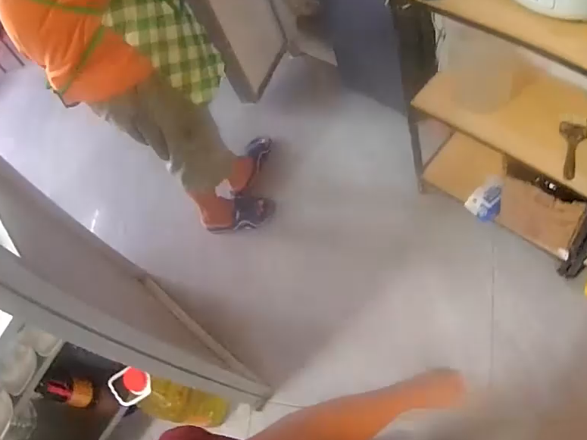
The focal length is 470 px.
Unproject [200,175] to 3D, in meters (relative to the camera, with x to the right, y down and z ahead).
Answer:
(-0.296, -0.135, 1.443)

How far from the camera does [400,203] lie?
1.563 m

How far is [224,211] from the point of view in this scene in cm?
167.9

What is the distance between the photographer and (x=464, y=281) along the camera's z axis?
1.422 m

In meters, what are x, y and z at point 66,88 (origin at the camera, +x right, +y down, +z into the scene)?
(-0.568, -0.309, 1.012)

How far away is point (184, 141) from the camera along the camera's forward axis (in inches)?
51.93

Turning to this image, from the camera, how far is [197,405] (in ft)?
4.436

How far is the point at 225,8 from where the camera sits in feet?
5.031

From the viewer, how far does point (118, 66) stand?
989 mm

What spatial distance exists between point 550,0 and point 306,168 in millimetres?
1178

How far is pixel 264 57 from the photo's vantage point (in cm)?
188.4

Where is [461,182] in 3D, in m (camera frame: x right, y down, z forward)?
(0.553, -0.125, 1.465)

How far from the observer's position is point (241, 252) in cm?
169.7

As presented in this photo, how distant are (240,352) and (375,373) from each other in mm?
474
